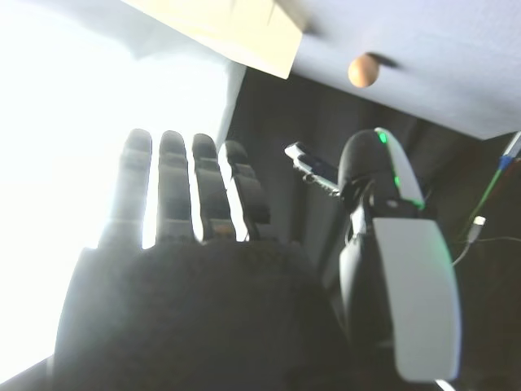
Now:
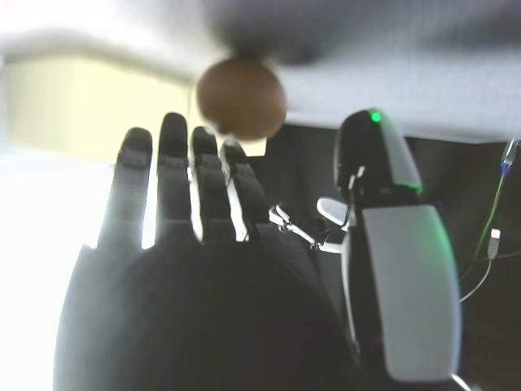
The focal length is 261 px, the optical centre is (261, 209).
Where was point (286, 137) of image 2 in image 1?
[302, 89]
